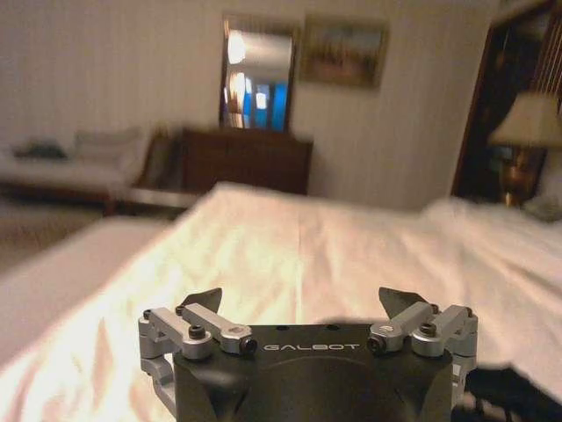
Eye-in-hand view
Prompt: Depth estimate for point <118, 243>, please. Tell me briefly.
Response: In camera coordinates, point <118, 243> has a depth of 135.0cm.

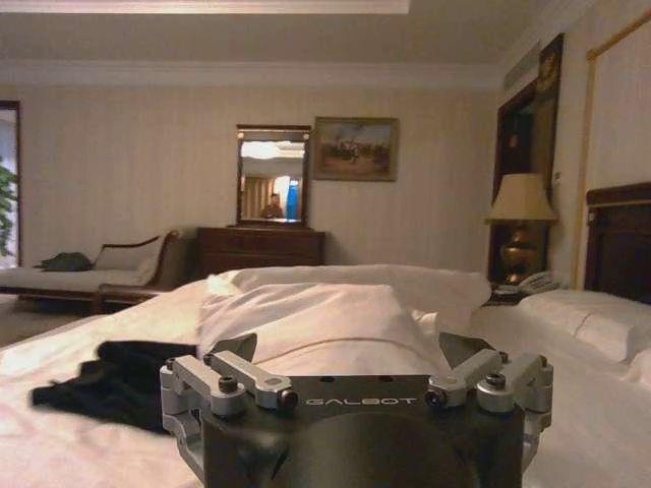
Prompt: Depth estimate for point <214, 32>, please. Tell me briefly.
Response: In camera coordinates, point <214, 32> has a depth of 314.5cm.

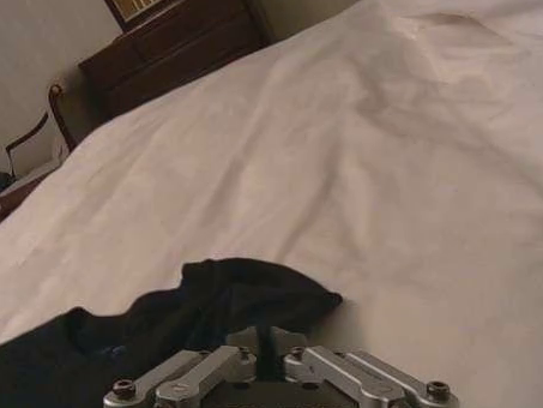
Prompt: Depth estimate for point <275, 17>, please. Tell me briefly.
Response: In camera coordinates, point <275, 17> has a depth of 315.3cm.

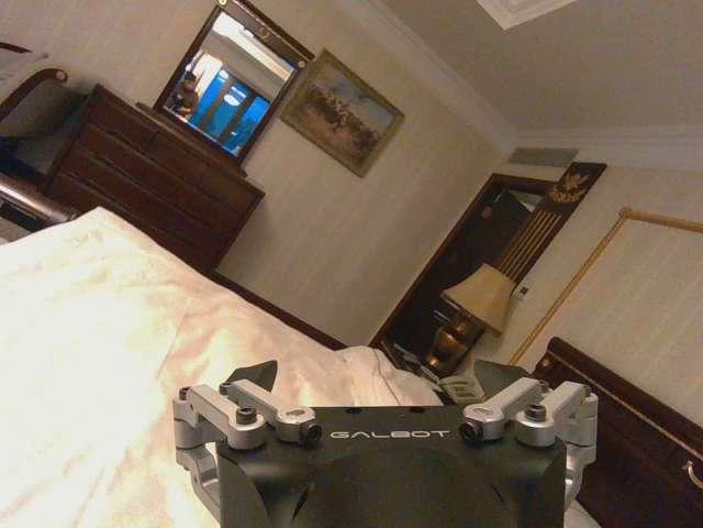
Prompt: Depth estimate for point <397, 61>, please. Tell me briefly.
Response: In camera coordinates, point <397, 61> has a depth of 322.9cm.

